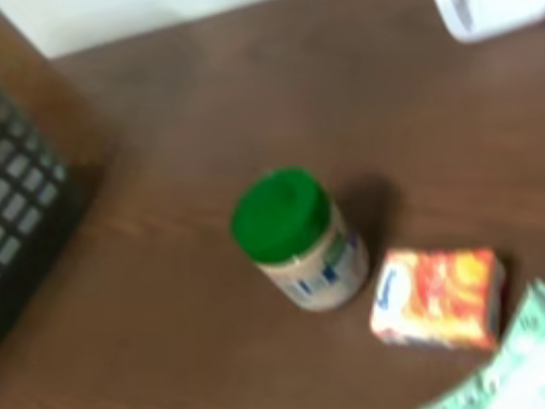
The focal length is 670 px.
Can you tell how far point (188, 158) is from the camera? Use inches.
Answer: Depth: 27.1 inches.
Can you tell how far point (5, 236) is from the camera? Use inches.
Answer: Depth: 25.6 inches.
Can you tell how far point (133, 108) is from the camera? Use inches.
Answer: Depth: 32.5 inches.
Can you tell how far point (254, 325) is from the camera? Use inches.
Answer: Depth: 19.5 inches.
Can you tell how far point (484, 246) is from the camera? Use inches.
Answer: Depth: 16.9 inches.
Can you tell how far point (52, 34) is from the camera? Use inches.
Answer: Depth: 41.3 inches.
